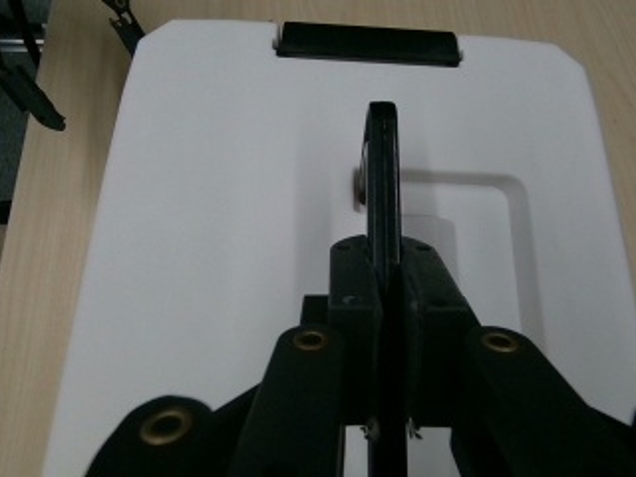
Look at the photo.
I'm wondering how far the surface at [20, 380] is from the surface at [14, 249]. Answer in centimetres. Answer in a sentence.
Taking depth into account, the surface at [14, 249] and the surface at [20, 380] are 9.1 cm apart.
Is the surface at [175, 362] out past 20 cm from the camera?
No.
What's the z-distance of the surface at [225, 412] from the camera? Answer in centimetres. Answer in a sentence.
The surface at [225, 412] lies at roughly 6.3 cm from the camera.
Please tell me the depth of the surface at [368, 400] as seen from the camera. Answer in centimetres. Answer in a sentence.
In camera coordinates, the surface at [368, 400] has a depth of 7.6 cm.
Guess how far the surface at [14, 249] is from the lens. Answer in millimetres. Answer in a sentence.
The camera sees the surface at [14, 249] at a depth of 308 mm.
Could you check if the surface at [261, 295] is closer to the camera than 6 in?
Yes.
